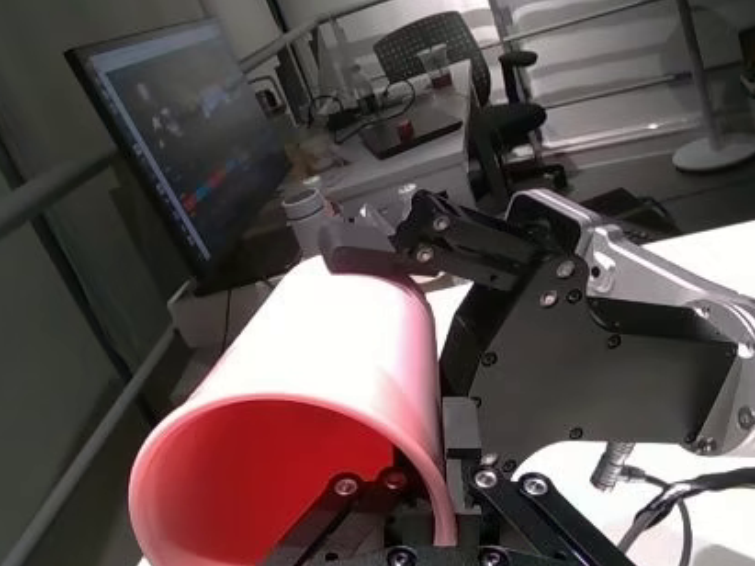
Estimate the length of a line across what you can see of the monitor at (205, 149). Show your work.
Physical span ≈ 36.7 cm
Opposite edges: (138, 35), (250, 225)
Span in pixels = √((250 − 138)² + (225 − 35)²) = 221 px
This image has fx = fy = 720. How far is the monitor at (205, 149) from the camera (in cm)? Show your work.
Depth = focal length × physical span ÷ span in pixels = 720 × 36.7 ÷ 221 = 119.6 cm
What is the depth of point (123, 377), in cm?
148.7
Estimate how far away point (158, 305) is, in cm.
169.6
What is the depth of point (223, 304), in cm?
128.2
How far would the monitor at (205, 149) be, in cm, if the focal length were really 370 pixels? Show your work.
Depth = focal length × physical span ÷ span in pixels = 370 × 36.7 ÷ 221 = 61.4 cm
